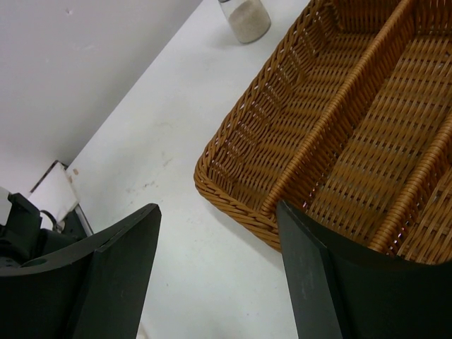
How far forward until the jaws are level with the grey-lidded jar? 37.2 centimeters
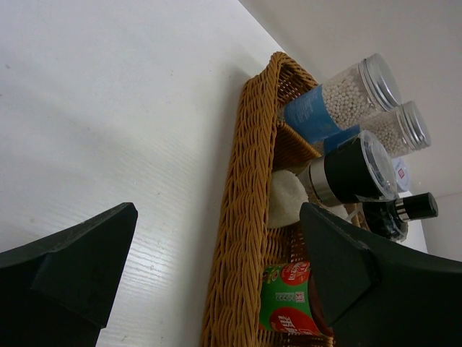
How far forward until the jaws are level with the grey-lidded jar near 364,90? 15.4 centimeters
